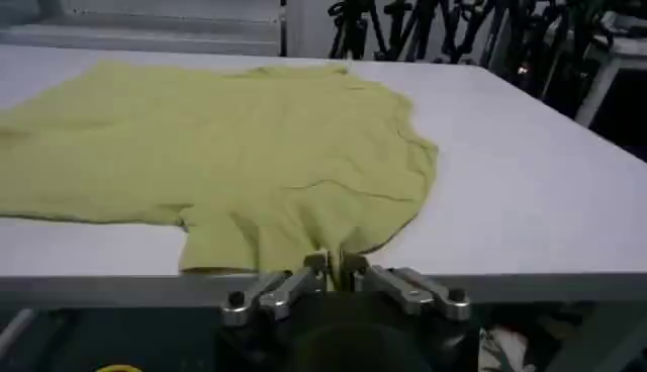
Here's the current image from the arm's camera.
Guess how far the spot at x=51, y=111 is from the lens. A rough figure will do.
Answer:
39 cm
How far into the scene is the spot at x=443, y=211, counting from the camera? A rough figure will do.
Answer:
28 cm
Order the spot at x=492, y=203 and the spot at x=528, y=116 by distance to the camera: which is closest?
Answer:
the spot at x=492, y=203
how much further is the spot at x=568, y=131 than the spot at x=491, y=273 from the cam
A rough figure will do.
Answer:
20 cm
How far from the camera would you say the spot at x=216, y=286 is? A rough figure will do.
Answer:
22 cm
What's the spatial distance between the spot at x=492, y=203 and the spot at x=528, y=116? A rough figure will do.
Answer:
24 cm
How far does the spot at x=491, y=273 sit from the spot at x=568, y=131? A rough figure will do.
Answer:
31 cm
